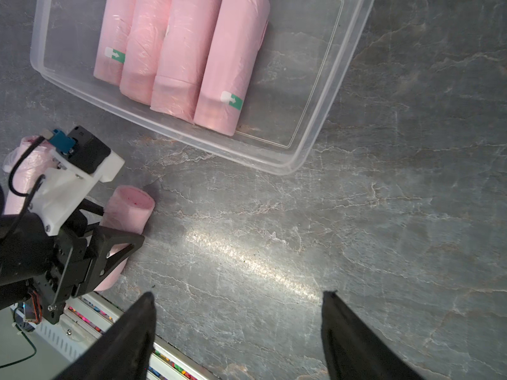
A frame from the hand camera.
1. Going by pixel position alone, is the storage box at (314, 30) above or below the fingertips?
Above.
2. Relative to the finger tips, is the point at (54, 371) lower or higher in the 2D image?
Lower.
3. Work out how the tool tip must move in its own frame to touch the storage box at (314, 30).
7.8 centimetres right; 12.3 centimetres up; 20.0 centimetres forward.
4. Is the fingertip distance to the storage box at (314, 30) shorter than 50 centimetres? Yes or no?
Yes.
